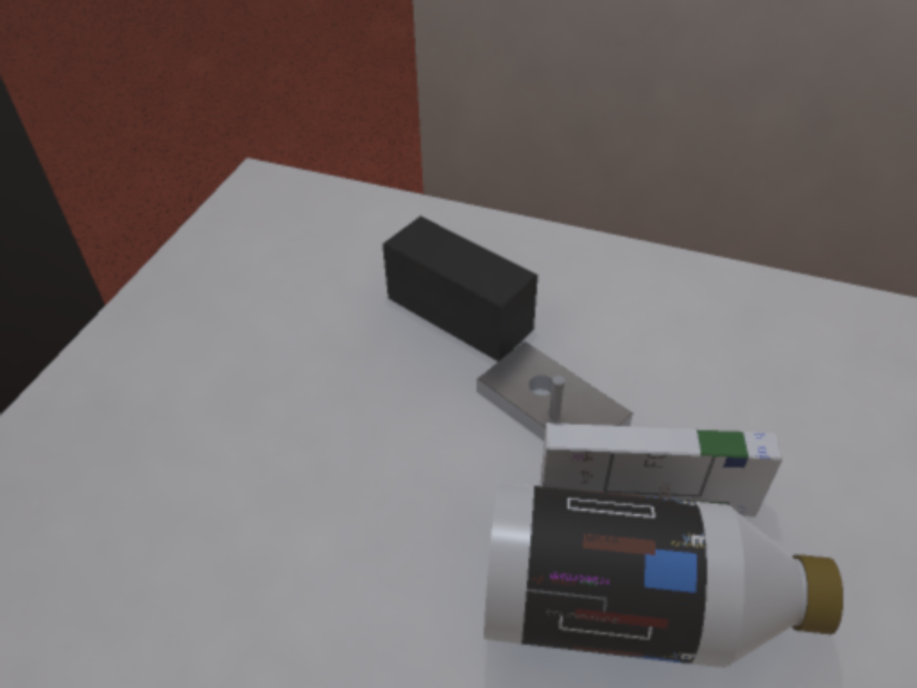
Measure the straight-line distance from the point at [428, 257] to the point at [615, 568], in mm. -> 215
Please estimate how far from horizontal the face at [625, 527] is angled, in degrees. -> 4
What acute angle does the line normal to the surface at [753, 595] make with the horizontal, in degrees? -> 43
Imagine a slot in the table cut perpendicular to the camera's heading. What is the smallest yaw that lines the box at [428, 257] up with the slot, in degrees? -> 39
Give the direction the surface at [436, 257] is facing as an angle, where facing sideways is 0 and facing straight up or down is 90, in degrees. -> 90
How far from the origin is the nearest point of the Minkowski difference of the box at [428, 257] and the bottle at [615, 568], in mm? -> 108
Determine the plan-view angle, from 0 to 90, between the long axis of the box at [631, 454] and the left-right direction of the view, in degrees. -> 4
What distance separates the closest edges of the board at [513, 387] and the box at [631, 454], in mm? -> 8
